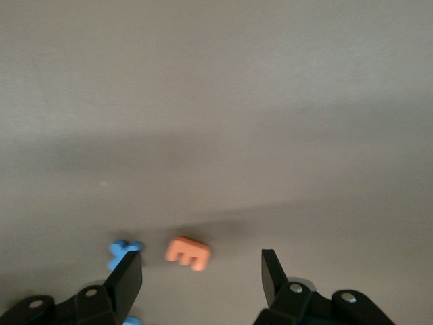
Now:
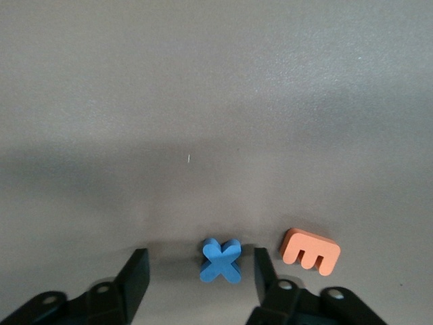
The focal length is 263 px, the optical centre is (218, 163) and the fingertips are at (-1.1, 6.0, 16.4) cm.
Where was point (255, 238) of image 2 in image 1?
[149, 241]
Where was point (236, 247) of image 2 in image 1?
[134, 247]
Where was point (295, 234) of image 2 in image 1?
[178, 240]
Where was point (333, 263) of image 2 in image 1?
[204, 262]
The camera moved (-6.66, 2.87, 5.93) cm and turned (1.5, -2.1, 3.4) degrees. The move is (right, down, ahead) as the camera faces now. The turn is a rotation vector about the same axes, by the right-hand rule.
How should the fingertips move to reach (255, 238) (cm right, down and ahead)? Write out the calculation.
Same point in image 1: (149, 241)
Lens distortion: small
Without the rotation = (149, 241) rotated by (-1.5, 2.1, -3.4) degrees = (164, 252)
Shift in x = 164 − 255 = -91 px
Pixels from centre = 164 − 218 = -54 px
Depth = (focal length × move right − pixels from centre × move ahead) ÷ shift = (263 × (-6.66) − (-54) × 5.93) ÷ (-91) = (-1751.58 − (-320.22)) ÷ (-91) = -1431.36 ÷ (-91) = 15.7 cm
Right of the camera = (x − centre x) × depth ÷ focal length = (255 − 218) × 15.7 ÷ 263 = 2.2 cm
Down from the camera = (y − centre y) × depth ÷ focal length = (238 − 163) × 15.7 ÷ 263 = 4.5 cm
Offset = (right, down, depth) − fingertips = (2.2, 4.5, 15.7) − (-1.1, 6.0, 16.4) = (3.3, -1.5, -0.7) cm
Between the fingers? maybe
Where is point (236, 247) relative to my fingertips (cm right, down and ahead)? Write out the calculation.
Same point in image 1: (134, 247)
Lens distortion: small
Without the rotation = (134, 247) rotated by (-1.5, 2.1, -3.4) degrees = (149, 258)
Shift in x = 149 − 236 = -87 px
Pixels from centre = 149 − 218 = -69 px
Depth = (focal length × move right − pixels from centre × move ahead) ÷ shift = (263 × (-6.66) − (-69) × 5.93) ÷ (-87) = (-1751.58 − (-409.17)) ÷ (-87) = -1342.41 ÷ (-87) = 15.4 cm
Right of the camera = (x − centre x) × depth ÷ focal length = (236 − 218) × 15.4 ÷ 263 = 1.1 cm
Down from the camera = (y − centre y) × depth ÷ focal length = (247 − 163) × 15.4 ÷ 263 = 4.9 cm
Offset = (right, down, depth) − fingertips = (1.1, 4.9, 15.4) − (-1.1, 6.0, 16.4) = (2.2, -1.1, -1.0) cm
Between the fingers? maybe
